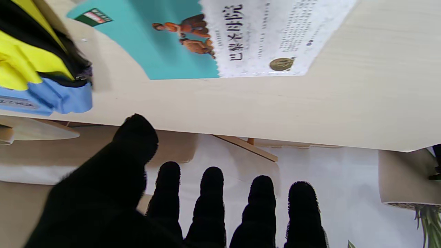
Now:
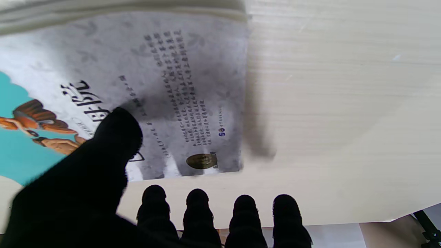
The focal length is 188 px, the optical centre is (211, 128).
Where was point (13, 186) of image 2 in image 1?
[136, 76]
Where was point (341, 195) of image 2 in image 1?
[376, 115]
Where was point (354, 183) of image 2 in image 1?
[392, 102]
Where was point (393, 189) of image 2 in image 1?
[424, 114]
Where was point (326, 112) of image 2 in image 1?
[395, 27]
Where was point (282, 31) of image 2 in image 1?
out of view
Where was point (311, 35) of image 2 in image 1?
out of view
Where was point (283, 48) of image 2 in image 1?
out of view
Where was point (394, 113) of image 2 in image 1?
out of view
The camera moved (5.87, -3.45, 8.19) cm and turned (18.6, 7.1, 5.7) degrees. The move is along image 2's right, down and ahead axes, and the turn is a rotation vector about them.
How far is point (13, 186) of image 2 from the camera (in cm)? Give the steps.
Match in image 1: (136, 76)
Lens distortion: small
With the camera's turn undone = (136, 76) rotated by (-18.6, -7.1, -5.7) degrees = (108, 146)
Shift in x = 108 - 13 = 95 px
Pixels from centre = 108 - 211 = -103 px
Depth = (focal length · move right - pixels from centre · move ahead) / shift = (188 · 5.87 - (-103) · 8.19) / 95 = (1103.56 - (-843.57)) / 95 = 1947.13 / 95 = 20.5 cm
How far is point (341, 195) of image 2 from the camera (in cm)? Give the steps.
Match in image 1: (376, 115)
Lens distortion: small
With the camera's turn undone = (376, 115) rotated by (-18.6, -7.1, -5.7) degrees = (342, 161)
Shift in y = 161 - 195 = -34 px
Pixels from centre = 161 - 128 = 33 px
Depth = (focal length · move down - pixels from centre · move ahead) / shift = (188 · (-3.45) - 33 · 8.19) / (-34) = (-648.6 - 270.27) / (-34) = -918.87 / (-34) = 27.0 cm
